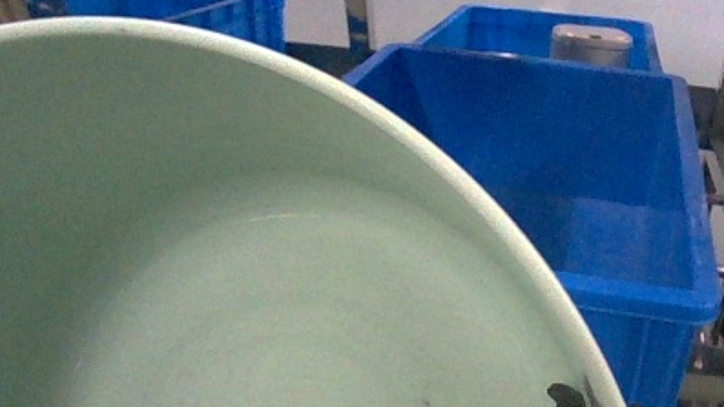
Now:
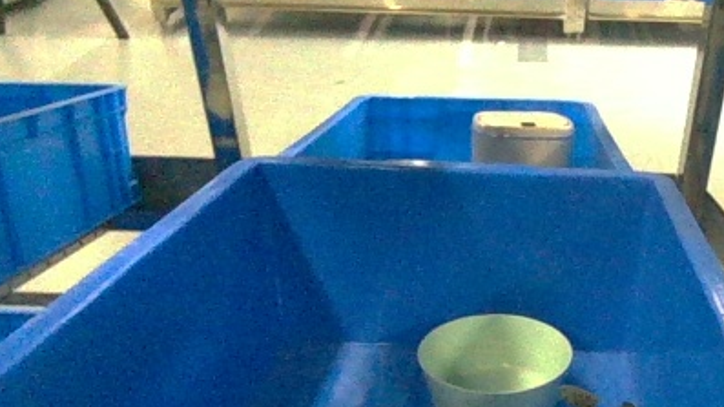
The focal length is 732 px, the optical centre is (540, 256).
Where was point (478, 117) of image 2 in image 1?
[557, 29]
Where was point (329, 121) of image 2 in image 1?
[443, 24]
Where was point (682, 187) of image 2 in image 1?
[718, 99]
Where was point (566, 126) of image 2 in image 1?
[626, 40]
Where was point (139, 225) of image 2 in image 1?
hidden
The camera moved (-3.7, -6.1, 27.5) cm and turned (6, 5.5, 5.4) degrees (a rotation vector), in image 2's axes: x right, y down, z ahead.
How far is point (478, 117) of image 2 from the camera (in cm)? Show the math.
In image 1: (557, 29)
Lens distortion: small
Without the rotation = (557, 29) rotated by (-6, -5.5, -5.4) degrees = (470, 113)
Parallax in x = 470 - 478 = -8 px, too small to triangulate
Depth by eye ≈ 94.6 cm
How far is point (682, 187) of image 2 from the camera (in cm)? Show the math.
In image 1: (718, 99)
Lens distortion: small
Without the rotation = (718, 99) rotated by (-6, -5.5, -5.4) degrees = (631, 168)
Parallax in x = 631 - 682 = -51 px
Pixels from centre = 631 - 540 = 91 px
Depth = (focal length * move right - pixels from centre * move ahead) / parallax = (732 * (-3.7) - 91 * 27.5) / (-51) = (-2708.4 - 2502.5) / (-51) = -5210.9 / (-51) = 102.2 cm
